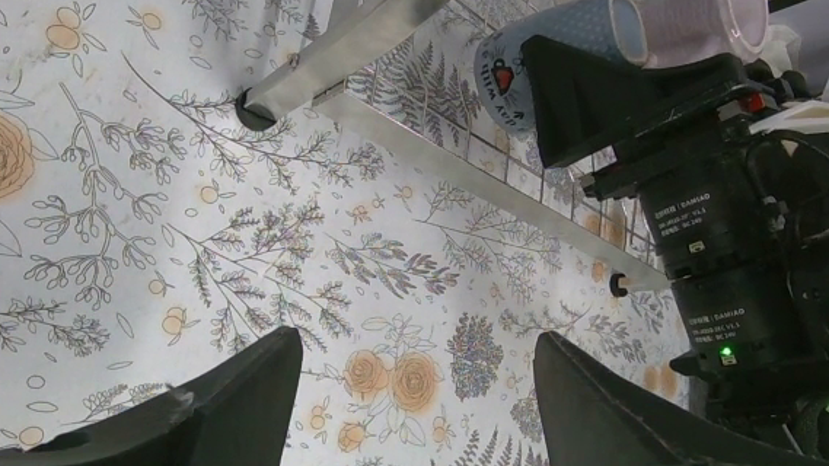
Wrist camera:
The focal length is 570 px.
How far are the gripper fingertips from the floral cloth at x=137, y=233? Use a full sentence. From the fingertips, the distance to the floral cloth at x=137, y=233 comes to 18.4 cm.
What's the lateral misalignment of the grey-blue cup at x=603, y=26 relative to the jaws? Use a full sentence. The side offset from the fingertips to the grey-blue cup at x=603, y=26 works out to 10.1 cm to the right.
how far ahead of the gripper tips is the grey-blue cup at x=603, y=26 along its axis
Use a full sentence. Along the gripper's pointing direction, the grey-blue cup at x=603, y=26 lies ahead of the fingertips by 21.4 cm.
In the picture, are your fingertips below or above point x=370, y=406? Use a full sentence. In the picture, the fingertips are above point x=370, y=406.
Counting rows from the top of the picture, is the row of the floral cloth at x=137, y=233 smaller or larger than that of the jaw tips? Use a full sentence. The row number is smaller for the floral cloth at x=137, y=233.
